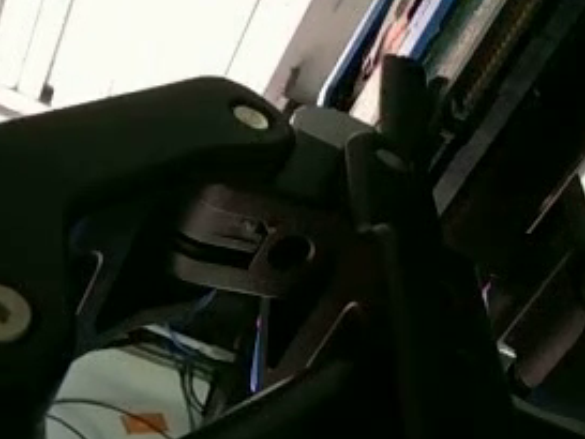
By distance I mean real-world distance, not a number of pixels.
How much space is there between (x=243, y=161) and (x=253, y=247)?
0.038 ft

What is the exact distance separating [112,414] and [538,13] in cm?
171.9

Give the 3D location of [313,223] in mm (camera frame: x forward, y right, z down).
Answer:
(111, 3, 1)

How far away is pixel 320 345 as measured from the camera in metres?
0.105

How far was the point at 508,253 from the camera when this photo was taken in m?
0.133

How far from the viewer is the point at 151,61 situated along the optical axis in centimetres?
55.4

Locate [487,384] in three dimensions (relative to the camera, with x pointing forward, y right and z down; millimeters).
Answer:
(84, 20, 17)

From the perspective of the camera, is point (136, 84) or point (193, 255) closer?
point (193, 255)

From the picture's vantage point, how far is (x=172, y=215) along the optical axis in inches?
4.14

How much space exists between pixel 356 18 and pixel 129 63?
0.498 feet

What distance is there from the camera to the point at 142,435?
5.810 feet

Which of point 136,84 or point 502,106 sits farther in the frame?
point 136,84

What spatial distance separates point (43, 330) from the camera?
0.075m

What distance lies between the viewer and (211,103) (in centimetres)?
11.0

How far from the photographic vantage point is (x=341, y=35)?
0.516 m

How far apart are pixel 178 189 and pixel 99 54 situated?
480 millimetres

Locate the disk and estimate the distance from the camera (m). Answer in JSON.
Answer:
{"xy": [545, 20], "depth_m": 0.120}
